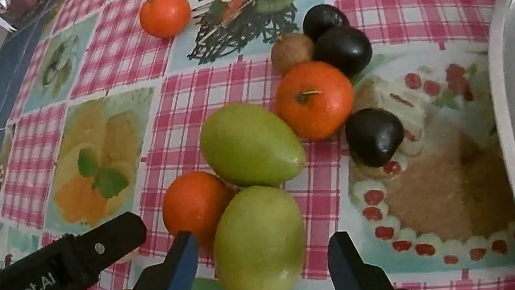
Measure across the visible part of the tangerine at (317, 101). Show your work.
True span ≈ 3.5 cm
Opposite edges: (286, 74), (343, 125)
Apparent span = √((343 - 286)² + (125 - 74)²) = 76 px
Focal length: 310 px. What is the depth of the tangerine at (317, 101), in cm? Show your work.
Distance from the camera = focal length · true span / apparent span = 310 · 3.5 / 76 = 14.3 cm
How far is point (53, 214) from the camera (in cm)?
21.7
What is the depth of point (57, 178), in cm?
22.8
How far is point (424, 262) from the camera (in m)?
0.118
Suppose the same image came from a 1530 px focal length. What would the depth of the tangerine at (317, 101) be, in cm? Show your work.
Distance from the camera = focal length · true span / apparent span = 1530 · 3.5 / 76 = 70.5 cm
